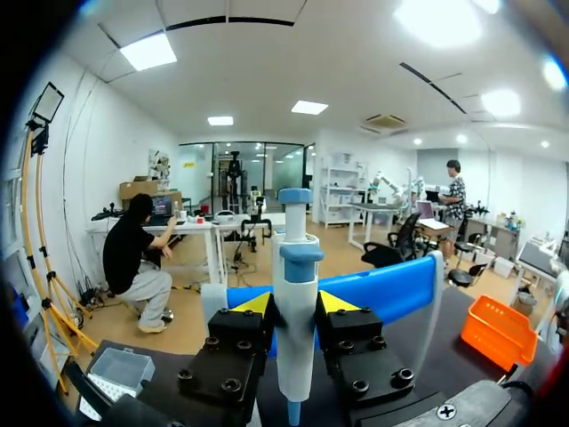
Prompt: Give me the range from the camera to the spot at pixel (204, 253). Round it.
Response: It's about 269 cm away.

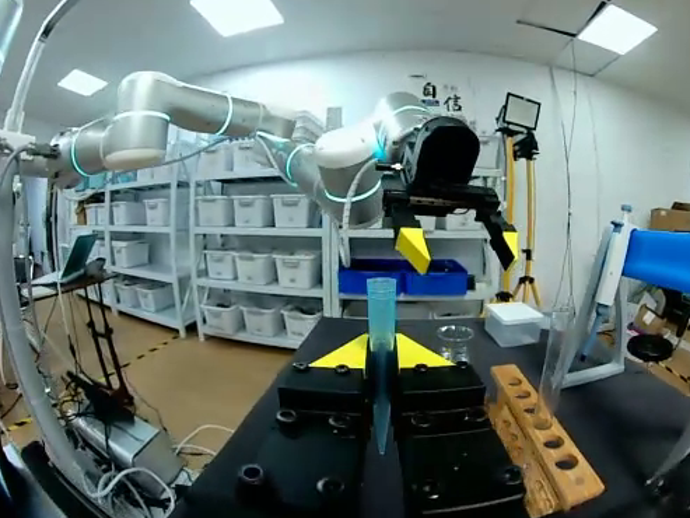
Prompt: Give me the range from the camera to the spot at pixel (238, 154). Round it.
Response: It's about 207 cm away.

